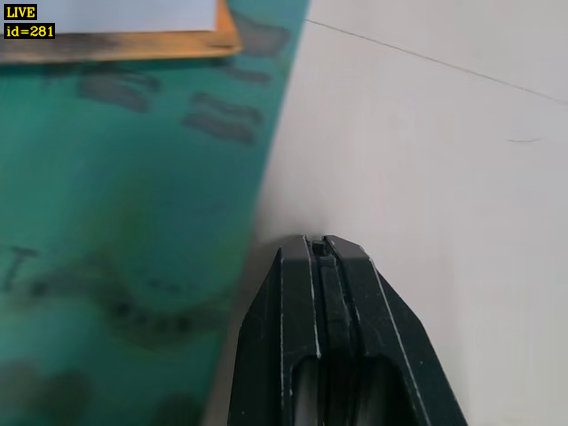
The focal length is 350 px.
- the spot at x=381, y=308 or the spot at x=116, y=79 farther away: the spot at x=116, y=79
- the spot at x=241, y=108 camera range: 104 mm
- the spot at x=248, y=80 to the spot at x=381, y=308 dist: 78 mm
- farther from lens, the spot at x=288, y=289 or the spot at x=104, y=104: the spot at x=104, y=104
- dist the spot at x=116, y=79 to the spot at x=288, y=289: 78 mm
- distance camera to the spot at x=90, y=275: 79 mm
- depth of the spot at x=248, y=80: 108 mm
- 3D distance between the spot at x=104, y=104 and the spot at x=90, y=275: 48 mm
